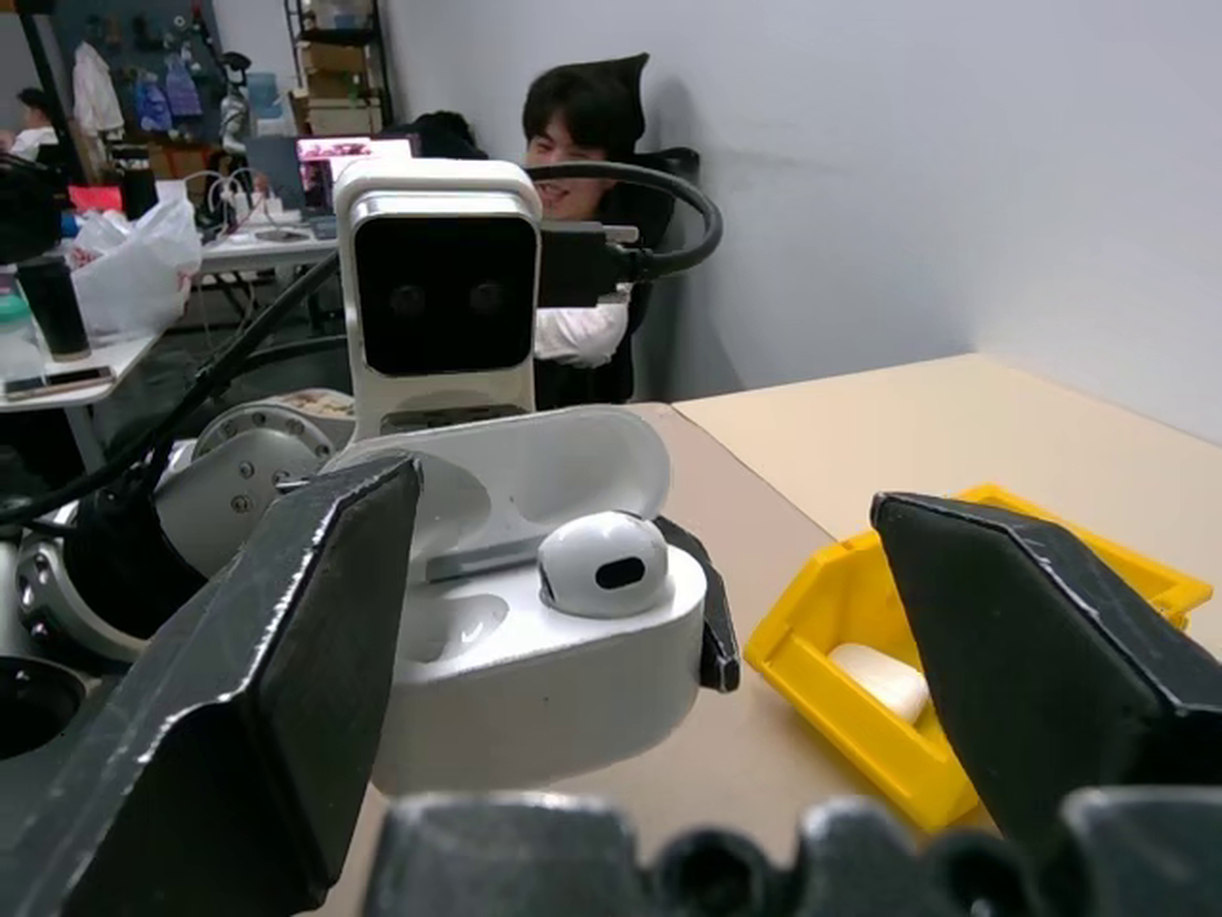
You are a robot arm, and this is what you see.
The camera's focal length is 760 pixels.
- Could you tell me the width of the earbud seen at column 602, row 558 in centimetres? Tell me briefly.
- Roughly 1.8cm.
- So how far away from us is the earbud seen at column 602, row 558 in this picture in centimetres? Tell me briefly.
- 10.0cm.
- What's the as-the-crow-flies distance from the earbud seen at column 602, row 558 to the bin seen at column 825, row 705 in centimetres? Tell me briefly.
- 26.2cm
